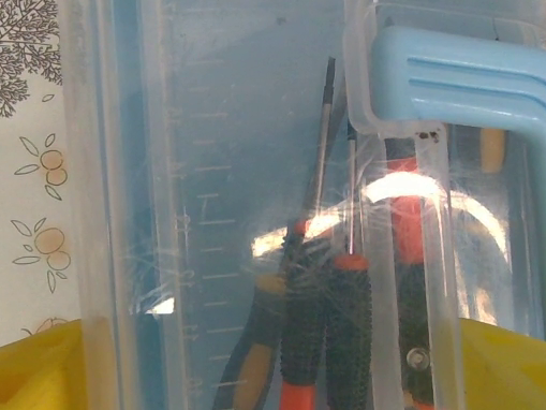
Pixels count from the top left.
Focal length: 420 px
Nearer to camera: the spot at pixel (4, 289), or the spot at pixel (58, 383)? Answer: The nearer one is the spot at pixel (58, 383).
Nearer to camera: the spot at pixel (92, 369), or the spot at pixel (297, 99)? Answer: The nearer one is the spot at pixel (92, 369).
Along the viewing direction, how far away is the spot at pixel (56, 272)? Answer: The camera is 7.5 inches from the spot at pixel (56, 272).
